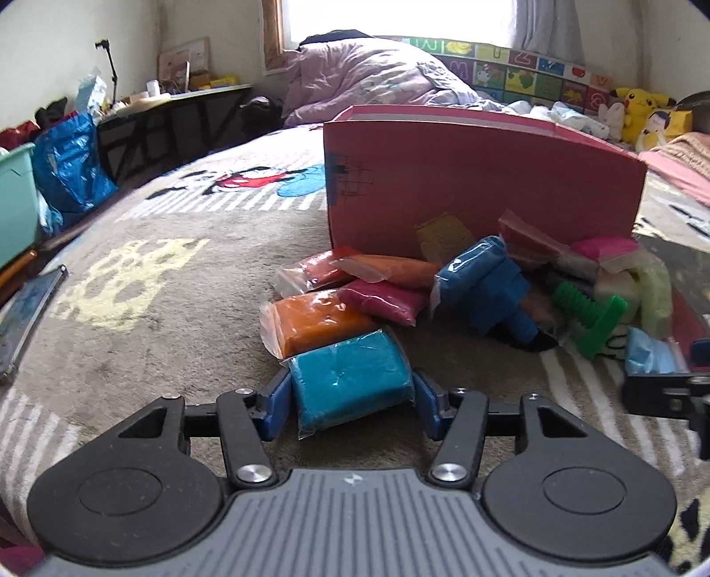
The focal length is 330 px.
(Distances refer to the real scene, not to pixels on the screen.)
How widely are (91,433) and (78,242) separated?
389 millimetres

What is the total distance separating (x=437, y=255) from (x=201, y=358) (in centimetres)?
15.6

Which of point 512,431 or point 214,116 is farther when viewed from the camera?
point 214,116

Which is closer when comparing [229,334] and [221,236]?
[229,334]

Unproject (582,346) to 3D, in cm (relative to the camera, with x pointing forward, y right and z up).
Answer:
(16.1, 13.7, -3.0)

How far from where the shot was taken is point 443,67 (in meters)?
1.113

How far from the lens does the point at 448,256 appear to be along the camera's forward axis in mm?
203

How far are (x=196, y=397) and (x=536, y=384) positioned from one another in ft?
0.579

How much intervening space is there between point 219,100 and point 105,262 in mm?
1775

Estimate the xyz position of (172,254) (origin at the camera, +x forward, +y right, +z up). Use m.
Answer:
(0.274, -0.166, 0.038)

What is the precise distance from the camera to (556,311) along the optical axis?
0.181 m

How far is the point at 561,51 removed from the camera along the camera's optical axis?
3.646 feet

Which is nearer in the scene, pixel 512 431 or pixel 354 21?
pixel 512 431

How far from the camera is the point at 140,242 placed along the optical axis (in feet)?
1.008

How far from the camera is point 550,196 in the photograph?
0.205m

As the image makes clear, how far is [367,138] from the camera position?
0.205 m

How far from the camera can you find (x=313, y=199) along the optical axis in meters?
0.377
